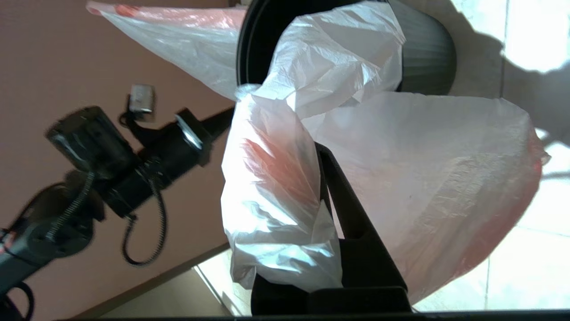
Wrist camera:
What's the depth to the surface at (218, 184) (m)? 0.801 meters
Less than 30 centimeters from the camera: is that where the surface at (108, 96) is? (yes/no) no
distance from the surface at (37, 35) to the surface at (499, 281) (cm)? 90.2 centimeters
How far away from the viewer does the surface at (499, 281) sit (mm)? 464 millimeters
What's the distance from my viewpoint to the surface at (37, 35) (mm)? 511 millimeters
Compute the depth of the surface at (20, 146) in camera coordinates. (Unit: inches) 20.2 inches
